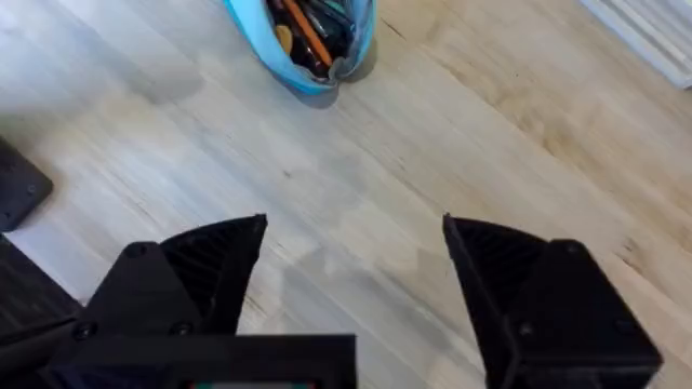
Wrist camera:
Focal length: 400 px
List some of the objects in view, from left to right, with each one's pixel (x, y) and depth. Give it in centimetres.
black plastic part: [23, 187]; 41.0 cm
light blue pencil case: [252, 17]; 38.5 cm
orange pencil: [319, 48]; 42.3 cm

